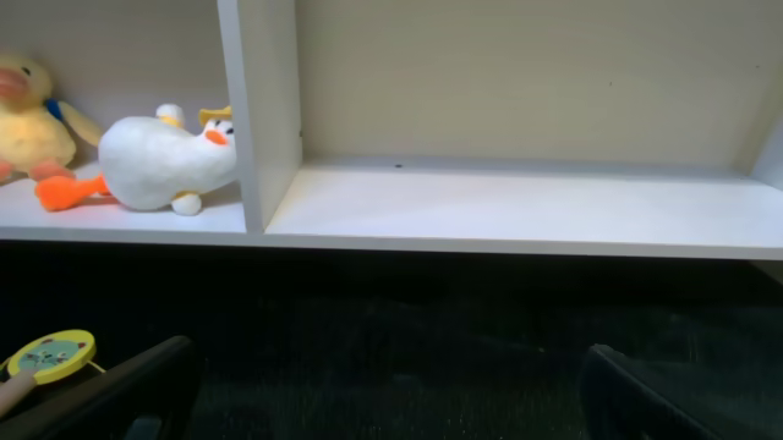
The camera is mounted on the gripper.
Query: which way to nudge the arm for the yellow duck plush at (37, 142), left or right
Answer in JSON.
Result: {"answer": "left"}
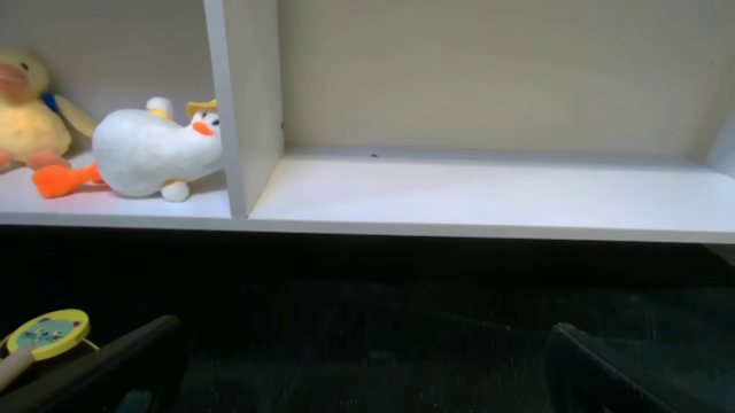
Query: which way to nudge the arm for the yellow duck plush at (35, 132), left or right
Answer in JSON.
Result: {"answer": "left"}
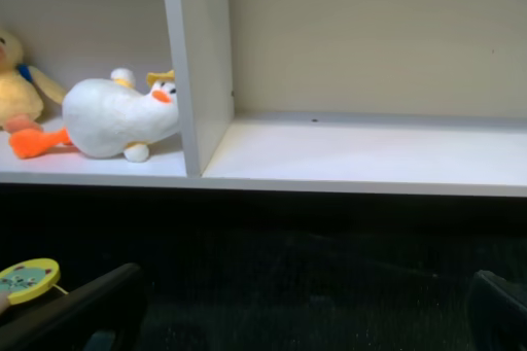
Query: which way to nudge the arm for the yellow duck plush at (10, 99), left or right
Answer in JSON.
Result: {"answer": "left"}
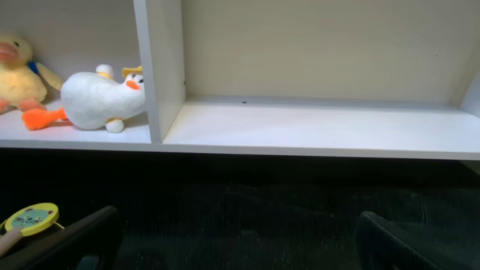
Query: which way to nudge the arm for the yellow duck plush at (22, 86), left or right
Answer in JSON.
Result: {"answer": "left"}
